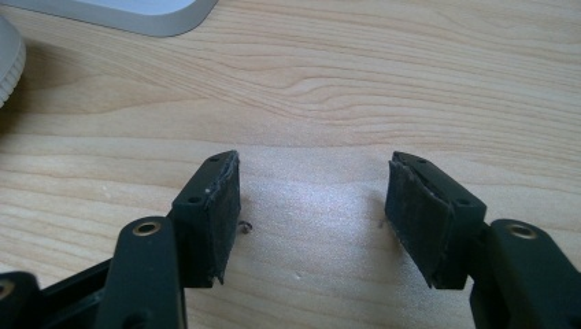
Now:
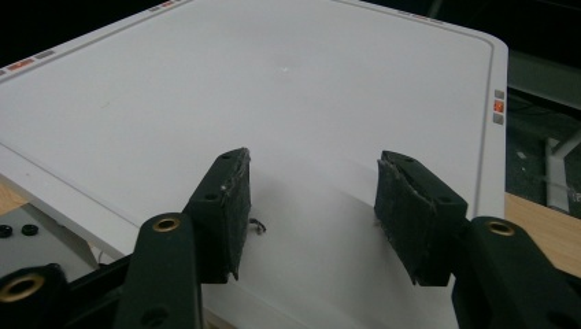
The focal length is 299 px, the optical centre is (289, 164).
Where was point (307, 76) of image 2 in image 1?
out of view
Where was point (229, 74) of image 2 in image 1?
out of view
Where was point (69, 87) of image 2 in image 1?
out of view
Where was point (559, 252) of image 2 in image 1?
out of view
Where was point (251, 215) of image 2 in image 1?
moved
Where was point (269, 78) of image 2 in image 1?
out of view
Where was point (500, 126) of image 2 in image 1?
out of view
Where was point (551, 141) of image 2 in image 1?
out of view
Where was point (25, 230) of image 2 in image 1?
out of view
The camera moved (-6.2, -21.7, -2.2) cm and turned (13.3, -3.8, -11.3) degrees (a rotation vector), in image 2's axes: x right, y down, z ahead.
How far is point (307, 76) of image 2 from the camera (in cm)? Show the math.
Same point in image 1: out of view, so can't triangulate
Estimated depth ≈ 17.4 cm
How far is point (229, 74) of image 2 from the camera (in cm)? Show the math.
Same point in image 1: out of view, so can't triangulate
Estimated depth ≈ 17.0 cm
